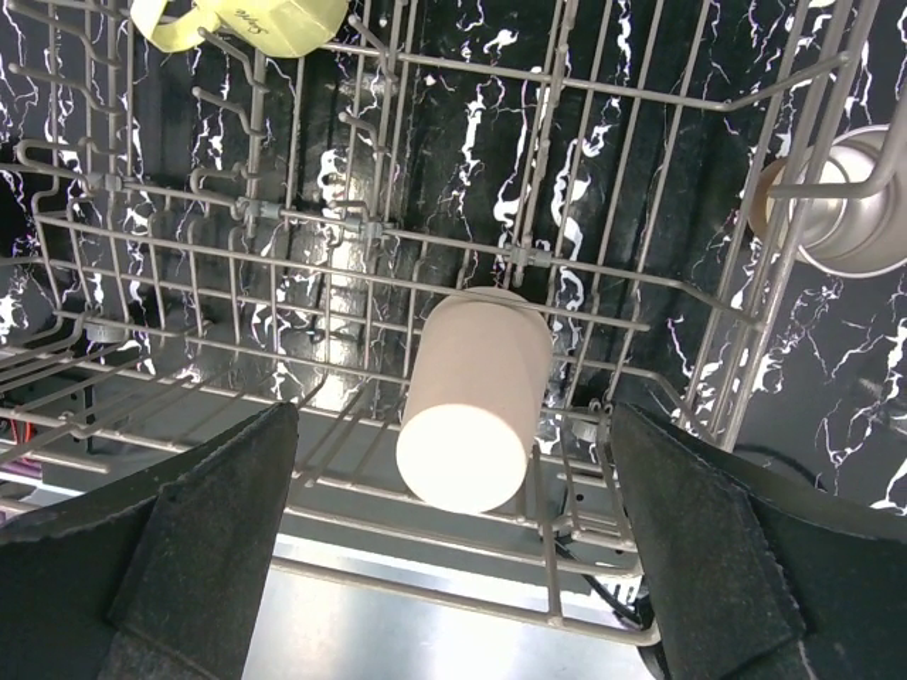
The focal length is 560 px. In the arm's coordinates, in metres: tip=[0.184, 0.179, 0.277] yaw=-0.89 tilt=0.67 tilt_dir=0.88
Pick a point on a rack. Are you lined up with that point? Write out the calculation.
Rack: at (118, 211)
Spot straight below the gripper: (504, 312)
Error right in the image ≈ -0.309 m
Error up in the image ≈ 0.064 m
Image right, in the arm's axes = (cos(yaw), sin(yaw)) = (cos(-0.89), sin(-0.89)) = (0.629, -0.777)
Image up, in the arm's axes = (-sin(yaw), cos(yaw)) = (0.777, 0.629)
Move = error right × image right + error up × image up = -0.309 × (0.629, -0.777) + 0.064 × (0.777, 0.629) = (-0.145, 0.280) m
Goal = tip + move = (0.184, 0.179) + (-0.145, 0.280) = (0.039, 0.459) m
Length of the move = √((-0.145)² + 0.280²) = 0.315 m
Lined up (within 0.02 m)? 0.315 ≥ 0.02, so no
